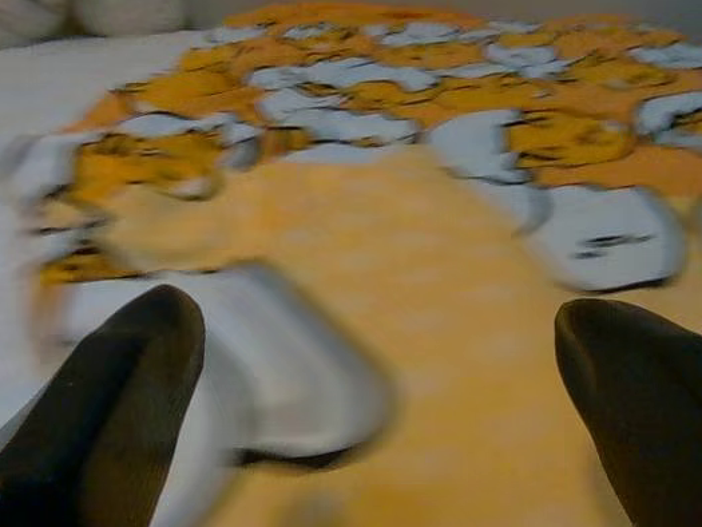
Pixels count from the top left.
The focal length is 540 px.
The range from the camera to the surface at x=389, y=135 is 0.489 metres.
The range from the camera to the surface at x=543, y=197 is 0.364 metres.
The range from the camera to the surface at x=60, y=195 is 0.348 metres.
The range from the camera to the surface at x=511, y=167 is 0.414 metres.
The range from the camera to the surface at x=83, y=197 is 0.342 metres.
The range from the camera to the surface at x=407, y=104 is 0.577 metres.
